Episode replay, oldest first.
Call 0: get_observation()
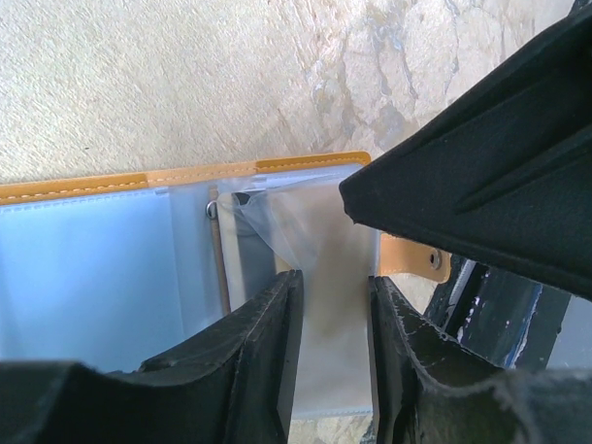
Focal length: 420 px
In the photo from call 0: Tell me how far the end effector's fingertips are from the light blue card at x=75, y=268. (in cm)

Around 8.3 centimetres.

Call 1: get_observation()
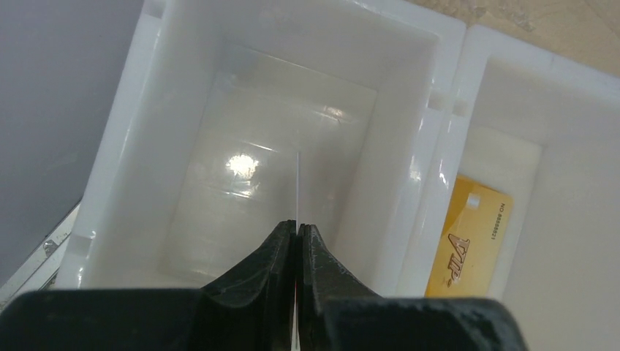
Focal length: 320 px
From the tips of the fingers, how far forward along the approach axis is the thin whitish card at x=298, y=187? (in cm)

Around 4.5 centimetres.

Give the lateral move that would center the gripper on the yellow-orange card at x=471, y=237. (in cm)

Right by 11.0 centimetres.

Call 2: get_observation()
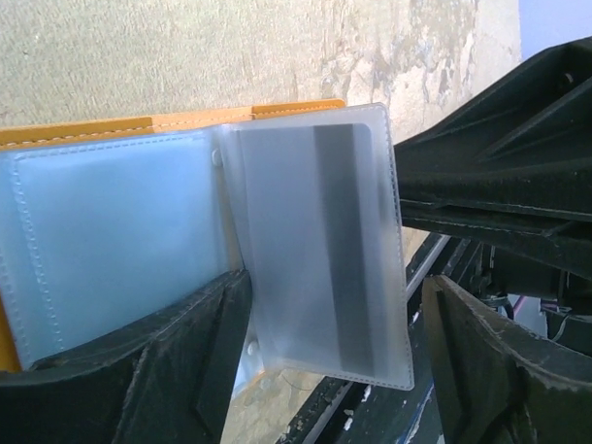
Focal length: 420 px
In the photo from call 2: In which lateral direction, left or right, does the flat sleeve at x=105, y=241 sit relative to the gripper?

Left.

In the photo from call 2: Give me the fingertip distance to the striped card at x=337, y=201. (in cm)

Around 3.2 centimetres.

